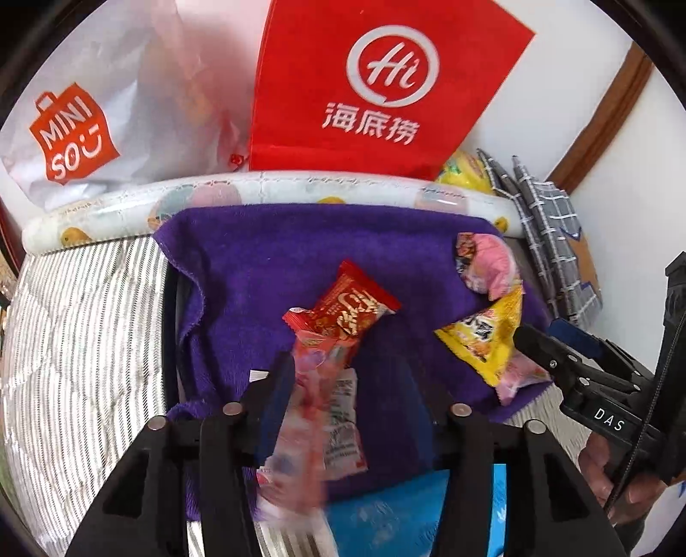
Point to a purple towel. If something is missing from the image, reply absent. (x=275, y=257)
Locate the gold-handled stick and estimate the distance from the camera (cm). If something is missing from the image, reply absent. absent
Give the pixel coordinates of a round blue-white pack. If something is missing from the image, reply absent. absent
